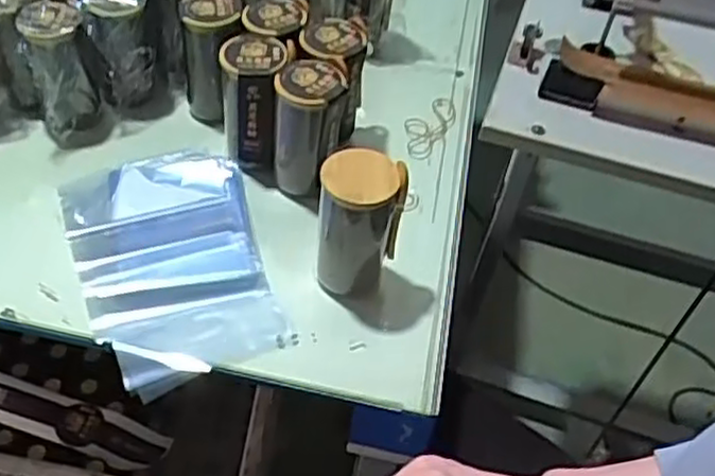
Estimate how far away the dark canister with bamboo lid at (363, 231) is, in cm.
72.5
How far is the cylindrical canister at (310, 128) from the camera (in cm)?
83.3
